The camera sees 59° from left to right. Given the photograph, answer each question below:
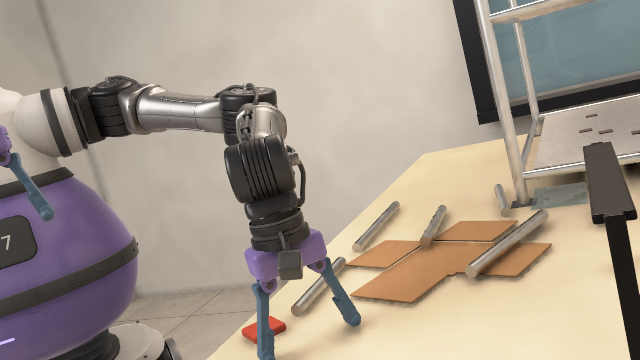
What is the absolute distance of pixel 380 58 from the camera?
107.14 inches

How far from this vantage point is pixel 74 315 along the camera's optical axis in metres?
1.010

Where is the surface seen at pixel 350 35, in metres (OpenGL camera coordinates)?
(0.148, 0.703, -2.750)

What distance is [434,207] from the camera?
3.782 feet

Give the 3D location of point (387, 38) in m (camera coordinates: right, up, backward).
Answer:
(0.321, 0.672, -2.684)

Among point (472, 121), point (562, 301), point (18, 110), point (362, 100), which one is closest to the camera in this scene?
point (562, 301)

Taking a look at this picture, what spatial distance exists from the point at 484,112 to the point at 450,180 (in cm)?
118.6

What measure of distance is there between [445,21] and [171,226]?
202.6 centimetres

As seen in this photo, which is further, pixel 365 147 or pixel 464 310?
pixel 365 147

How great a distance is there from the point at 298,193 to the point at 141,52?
4.030 feet

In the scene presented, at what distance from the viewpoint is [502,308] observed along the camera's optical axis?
25.49 inches

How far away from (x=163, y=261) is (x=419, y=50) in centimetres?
207.7

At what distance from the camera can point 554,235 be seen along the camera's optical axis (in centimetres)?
82.6

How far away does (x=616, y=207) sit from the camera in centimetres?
42.3

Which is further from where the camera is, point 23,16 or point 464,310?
point 23,16

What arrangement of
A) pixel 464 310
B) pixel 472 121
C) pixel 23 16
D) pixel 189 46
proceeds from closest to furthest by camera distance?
pixel 464 310 → pixel 472 121 → pixel 189 46 → pixel 23 16

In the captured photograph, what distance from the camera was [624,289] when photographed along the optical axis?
1.371 feet

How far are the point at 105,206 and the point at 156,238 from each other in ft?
8.341

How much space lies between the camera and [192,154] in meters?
3.297

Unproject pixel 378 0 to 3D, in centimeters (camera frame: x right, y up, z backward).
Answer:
(27.5, 84.3, -265.5)

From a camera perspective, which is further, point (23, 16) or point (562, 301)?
point (23, 16)

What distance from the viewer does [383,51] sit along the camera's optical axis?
2707 mm

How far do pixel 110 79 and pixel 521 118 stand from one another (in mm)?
1960
